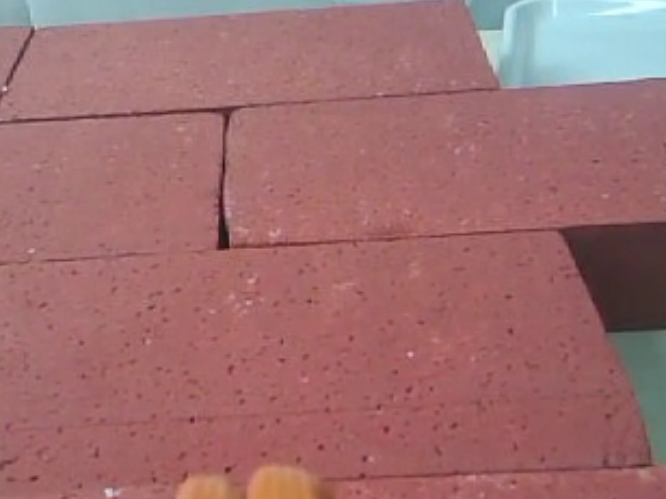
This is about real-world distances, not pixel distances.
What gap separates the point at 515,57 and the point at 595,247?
0.868 ft

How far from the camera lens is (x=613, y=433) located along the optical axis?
1.010 feet

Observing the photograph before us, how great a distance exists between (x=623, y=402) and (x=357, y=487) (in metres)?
0.09

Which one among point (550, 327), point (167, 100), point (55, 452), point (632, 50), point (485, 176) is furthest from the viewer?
point (632, 50)

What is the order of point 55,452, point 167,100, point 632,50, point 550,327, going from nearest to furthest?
point 55,452, point 550,327, point 167,100, point 632,50

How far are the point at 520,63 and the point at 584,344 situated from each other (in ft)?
1.08

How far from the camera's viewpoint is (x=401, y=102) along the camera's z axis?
1.611 ft

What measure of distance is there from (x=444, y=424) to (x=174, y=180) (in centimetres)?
18.1

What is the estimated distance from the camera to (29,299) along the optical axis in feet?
1.22

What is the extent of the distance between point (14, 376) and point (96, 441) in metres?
0.04

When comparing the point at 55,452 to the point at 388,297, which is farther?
the point at 388,297

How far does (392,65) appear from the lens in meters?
0.53

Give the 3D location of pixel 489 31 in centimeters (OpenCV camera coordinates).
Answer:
(9.9, -13.9, 69.4)

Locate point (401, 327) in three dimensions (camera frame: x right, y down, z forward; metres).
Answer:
(0.022, 0.026, 0.352)

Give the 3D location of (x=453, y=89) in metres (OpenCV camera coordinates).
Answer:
(0.055, -0.074, 0.502)

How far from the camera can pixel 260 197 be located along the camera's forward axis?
0.43 metres

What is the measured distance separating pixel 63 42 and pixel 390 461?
1.178 ft

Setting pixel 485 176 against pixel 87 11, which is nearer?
pixel 485 176

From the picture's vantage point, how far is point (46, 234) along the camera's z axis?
0.41 m

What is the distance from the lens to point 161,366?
0.34m

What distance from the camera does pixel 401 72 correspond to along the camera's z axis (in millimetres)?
521

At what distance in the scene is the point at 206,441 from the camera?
309 mm

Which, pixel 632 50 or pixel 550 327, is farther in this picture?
pixel 632 50
